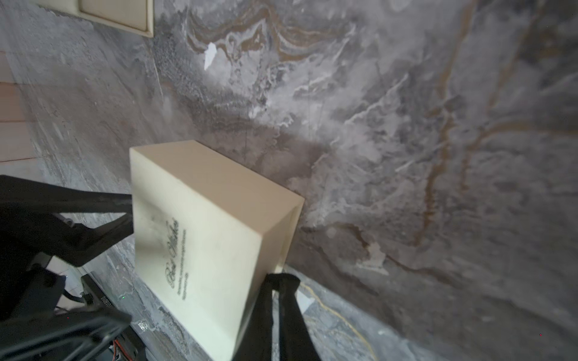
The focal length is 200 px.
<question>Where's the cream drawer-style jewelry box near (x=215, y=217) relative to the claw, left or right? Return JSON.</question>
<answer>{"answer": "left"}</answer>
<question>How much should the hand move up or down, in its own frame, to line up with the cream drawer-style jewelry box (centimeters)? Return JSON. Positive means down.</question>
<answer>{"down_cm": -4.3}</answer>
